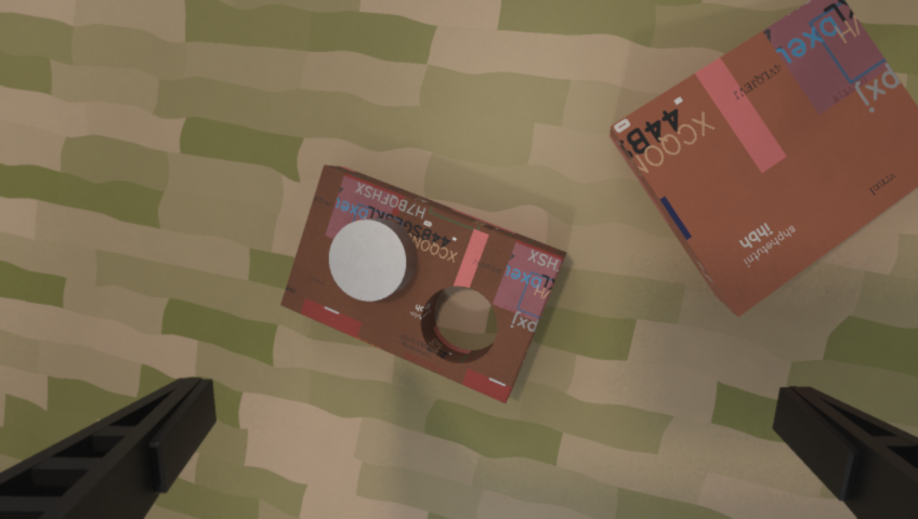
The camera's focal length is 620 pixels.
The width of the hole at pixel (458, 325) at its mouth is 26 mm.
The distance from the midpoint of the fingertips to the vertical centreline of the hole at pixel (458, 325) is 26 mm.
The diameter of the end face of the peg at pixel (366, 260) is 26 mm.
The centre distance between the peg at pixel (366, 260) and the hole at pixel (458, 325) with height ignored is 35 mm.
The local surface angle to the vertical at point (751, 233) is 66 degrees.
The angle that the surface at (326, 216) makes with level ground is 0 degrees.
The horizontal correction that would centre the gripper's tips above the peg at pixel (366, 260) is 57 mm.
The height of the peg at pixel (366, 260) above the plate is 11 mm.
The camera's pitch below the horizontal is 75 degrees.
